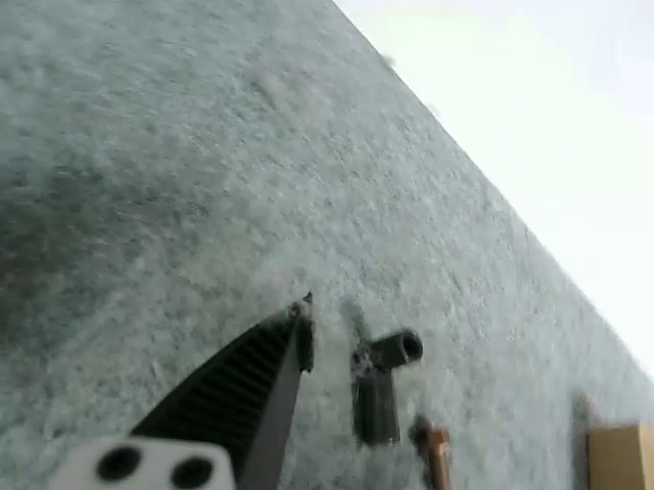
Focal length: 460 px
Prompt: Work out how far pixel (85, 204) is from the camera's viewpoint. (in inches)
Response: Approximately 7.1 in.

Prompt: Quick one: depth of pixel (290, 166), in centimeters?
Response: Approximately 26.9 cm.

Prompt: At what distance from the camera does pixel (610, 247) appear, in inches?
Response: Approximately 17.7 in.

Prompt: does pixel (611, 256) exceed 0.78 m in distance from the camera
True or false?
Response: False.

